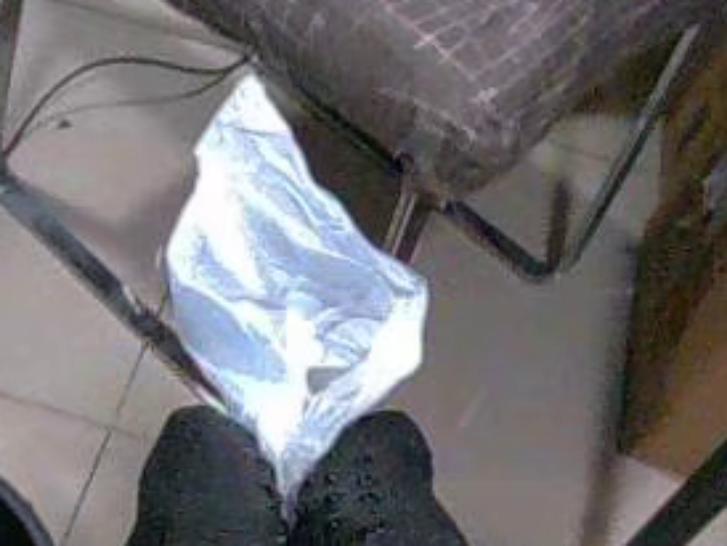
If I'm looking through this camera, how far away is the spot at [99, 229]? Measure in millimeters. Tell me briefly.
In this image, the depth of the spot at [99, 229] is roughly 991 mm.

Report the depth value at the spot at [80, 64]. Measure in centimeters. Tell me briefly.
From the lens, the spot at [80, 64] is about 112.3 cm away.

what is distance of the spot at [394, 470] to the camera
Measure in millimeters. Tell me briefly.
Measured from the camera, the spot at [394, 470] is 83 mm away.

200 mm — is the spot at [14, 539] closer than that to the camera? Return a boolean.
false

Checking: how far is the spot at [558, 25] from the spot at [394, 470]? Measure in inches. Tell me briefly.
The straight-line distance between the spot at [558, 25] and the spot at [394, 470] is 23.8 in.

